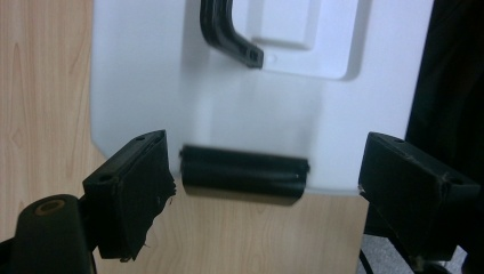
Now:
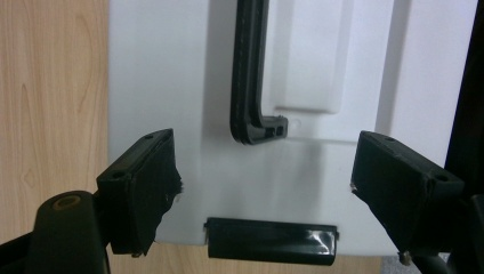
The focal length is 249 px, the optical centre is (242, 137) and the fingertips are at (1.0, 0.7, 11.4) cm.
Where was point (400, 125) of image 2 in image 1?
[370, 64]
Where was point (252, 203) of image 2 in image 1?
[227, 132]
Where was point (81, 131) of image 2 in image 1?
[72, 93]
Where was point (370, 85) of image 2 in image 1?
[343, 23]
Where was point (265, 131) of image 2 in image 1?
[238, 48]
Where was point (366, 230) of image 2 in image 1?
[337, 165]
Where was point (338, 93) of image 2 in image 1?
[312, 27]
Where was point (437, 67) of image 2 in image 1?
[406, 9]
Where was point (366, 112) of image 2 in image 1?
[339, 49]
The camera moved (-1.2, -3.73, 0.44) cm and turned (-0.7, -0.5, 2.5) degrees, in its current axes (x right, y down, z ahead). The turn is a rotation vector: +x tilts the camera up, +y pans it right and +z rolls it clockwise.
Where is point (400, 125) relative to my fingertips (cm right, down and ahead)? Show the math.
In image 1: (370, 64)
Lens distortion: small
Corrected for the turn = (370, 64) rotated by (0.7, 0.5, -2.5) degrees = (370, 55)
Disparity in y = 55 - 125 = -70 px
Pixels from centre = 55 - 137 = -82 px
Depth = (focal length * move down - pixels from centre * move ahead) / disparity = (249 * (-3.73) - (-82) * 0.44) / (-70) = (-928.77 - (-36.08)) / (-70) = -892.69 / (-70) = 12.8 cm
Right of the camera = (x - centre x) * depth / focal length = (400 - 242) * 12.8 / 249 = 8.1 cm
Down from the camera = (y - centre y) * depth / focal length = (125 - 137) * 12.8 / 249 = -0.6 cm
Offset = (right, down, depth) - fingertips = (8.1, -0.6, 12.8) - (1.0, 0.7, 11.4) = (7.1, -1.3, 1.4) cm
Between the fingers? no
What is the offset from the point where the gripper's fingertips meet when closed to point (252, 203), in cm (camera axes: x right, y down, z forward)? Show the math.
In image 1: (227, 132)
Lens distortion: small
Corrected for the turn = (227, 132) rotated by (0.7, 0.5, -2.5) degrees = (229, 130)
Disparity in y = 130 - 203 = -73 px
Pixels from centre = 130 - 137 = -7 px
Depth = (focal length * move down - pixels from centre * move ahead) / disparity = (249 * (-3.73) - (-7) * 0.44) / (-73) = (-928.77 - (-3.08)) / (-73) = -925.69 / (-73) = 12.7 cm
Right of the camera = (x - centre x) * depth / focal length = (252 - 242) * 12.7 / 249 = 0.5 cm
Down from the camera = (y - centre y) * depth / focal length = (203 - 137) * 12.7 / 249 = 3.4 cm
Offset = (right, down, depth) - fingertips = (0.5, 3.4, 12.7) - (1.0, 0.7, 11.4) = (-0.5, 2.7, 1.3) cm
Between the fingers? no
